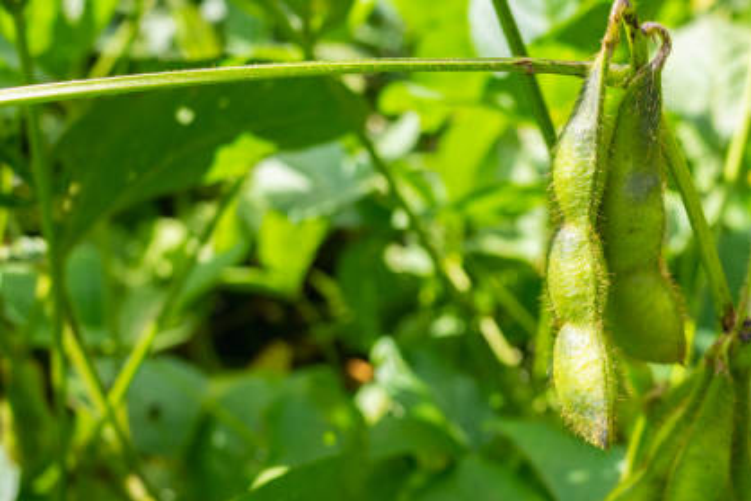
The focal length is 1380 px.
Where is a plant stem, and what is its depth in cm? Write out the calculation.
Location: (697, 223)
Edges: (663, 123), (728, 316)
Apparent span = √((728 - 663)² + (316 - 123)²) = 204 px
True span ≈ 2.7 cm
Distance from the camera = focal length · true span / apparent span = 1380 · 2.7 / 204 = 18.3 cm
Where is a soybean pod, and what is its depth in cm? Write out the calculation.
Location: (583, 263)
Edges: (583, 435), (618, 4)
Apparent span = √((618 - 583)² + (435 - 4)²) = 432 px
True span ≈ 5.4 cm
Distance from the camera = focal length · true span / apparent span = 1380 · 5.4 / 432 = 17.3 cm
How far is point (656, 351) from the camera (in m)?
0.19
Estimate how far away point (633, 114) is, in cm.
17.4
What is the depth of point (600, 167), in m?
0.17
